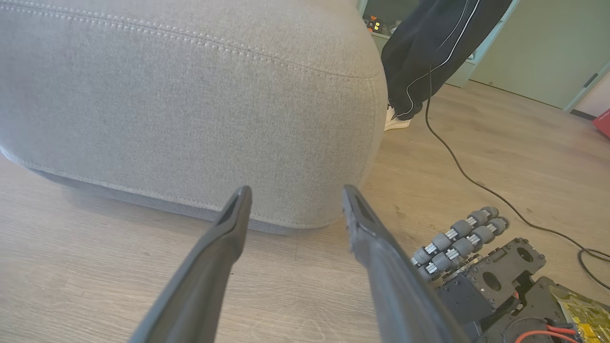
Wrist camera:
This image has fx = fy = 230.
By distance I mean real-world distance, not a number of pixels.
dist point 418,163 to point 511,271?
The 3D distance between point 418,163 and point 511,271 comes to 518 mm.
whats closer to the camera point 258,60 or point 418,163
The nearer to the camera, of point 258,60 and point 418,163, is point 258,60.
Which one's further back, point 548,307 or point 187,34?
Comparing point 187,34 and point 548,307, the more distant object is point 548,307.
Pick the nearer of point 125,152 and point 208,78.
In the depth comparison of point 125,152 and point 208,78, the closer one is point 208,78.
